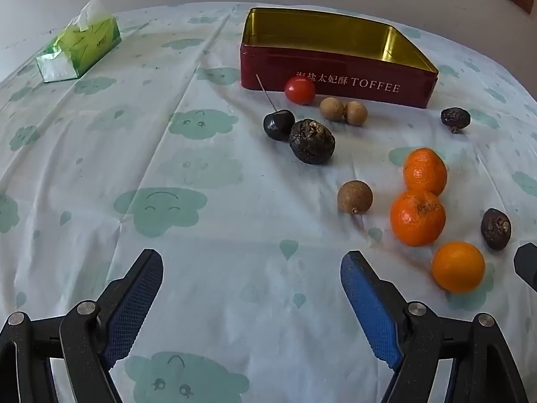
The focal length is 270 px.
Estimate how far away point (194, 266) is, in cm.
15.9
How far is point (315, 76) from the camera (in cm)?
26.2
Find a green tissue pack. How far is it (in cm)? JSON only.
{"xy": [92, 34], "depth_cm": 33.3}
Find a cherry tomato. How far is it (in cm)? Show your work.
Position in the image: (298, 89)
Opposite edges: (285, 85), (314, 95)
Size in the image = sqrt((314 - 285)^2 + (95 - 85)^2) = 31 px
Physical size: about 3.0 cm
Distance = focal length * physical size / size in the image = 270 * 3.0 / 31 = 26.1 cm
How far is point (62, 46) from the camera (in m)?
0.29
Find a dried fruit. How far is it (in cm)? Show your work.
Position in the image: (311, 141)
Opposite edges: (290, 131), (332, 152)
Size in the image = sqrt((332 - 290)^2 + (152 - 131)^2) = 47 px
Physical size: about 3.7 cm
Distance = focal length * physical size / size in the image = 270 * 3.7 / 47 = 21.3 cm
